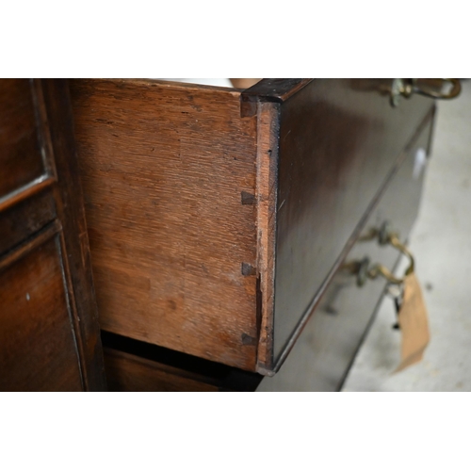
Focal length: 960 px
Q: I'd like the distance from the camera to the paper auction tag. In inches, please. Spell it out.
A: Forty-one inches
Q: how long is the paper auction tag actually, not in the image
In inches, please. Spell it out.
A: Four inches
